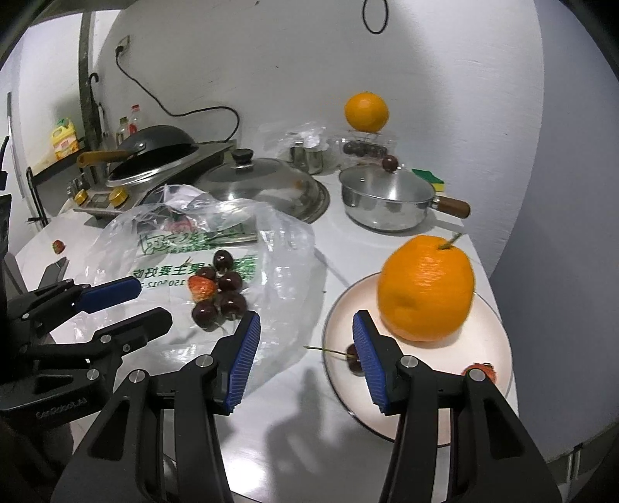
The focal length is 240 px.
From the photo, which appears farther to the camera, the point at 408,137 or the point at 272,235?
the point at 408,137

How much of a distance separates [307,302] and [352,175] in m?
0.244

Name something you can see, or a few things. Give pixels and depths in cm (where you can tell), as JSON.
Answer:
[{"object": "stove", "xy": [137, 191], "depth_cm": 36.4}, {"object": "lidded steel saucepan", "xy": [387, 197]}, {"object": "cherry", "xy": [353, 362]}, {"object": "glass pan lid", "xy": [267, 186]}, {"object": "lone strawberry", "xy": [58, 246]}, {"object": "white plate", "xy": [495, 348], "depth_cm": 16.4}]

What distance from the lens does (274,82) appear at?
0.539 meters

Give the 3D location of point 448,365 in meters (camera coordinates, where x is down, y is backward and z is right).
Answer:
(0.104, -0.176, 0.133)

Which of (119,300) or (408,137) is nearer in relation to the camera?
(119,300)

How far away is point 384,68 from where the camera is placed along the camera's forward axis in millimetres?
444

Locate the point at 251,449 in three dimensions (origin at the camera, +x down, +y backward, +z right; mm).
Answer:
(151, -135, -42)

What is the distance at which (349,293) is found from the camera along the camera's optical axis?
223 mm

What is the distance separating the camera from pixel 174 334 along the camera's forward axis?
0.217 metres

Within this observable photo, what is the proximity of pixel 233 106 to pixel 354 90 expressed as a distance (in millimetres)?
365

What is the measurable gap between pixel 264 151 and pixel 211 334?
604 mm

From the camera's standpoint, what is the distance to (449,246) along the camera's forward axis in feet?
0.567

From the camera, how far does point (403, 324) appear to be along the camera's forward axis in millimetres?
176

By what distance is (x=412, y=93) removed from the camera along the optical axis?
46.1cm

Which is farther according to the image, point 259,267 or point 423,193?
point 423,193

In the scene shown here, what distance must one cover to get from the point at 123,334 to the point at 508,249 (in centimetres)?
64.2

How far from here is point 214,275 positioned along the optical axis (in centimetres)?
26.7
